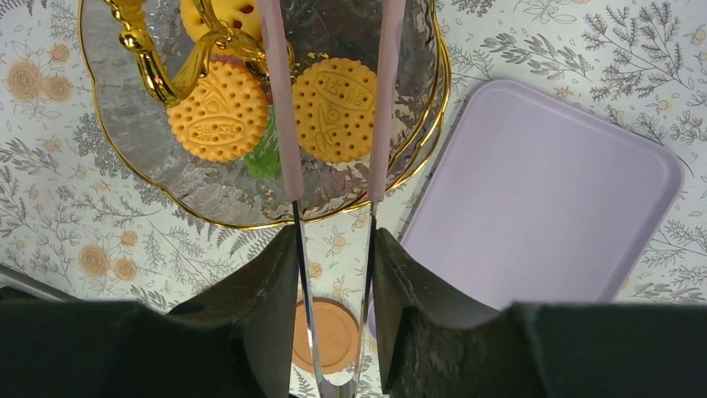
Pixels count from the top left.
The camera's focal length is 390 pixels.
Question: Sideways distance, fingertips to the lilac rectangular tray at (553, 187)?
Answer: Right by 22.0 centimetres

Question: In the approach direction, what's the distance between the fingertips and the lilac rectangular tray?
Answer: 17.1 centimetres

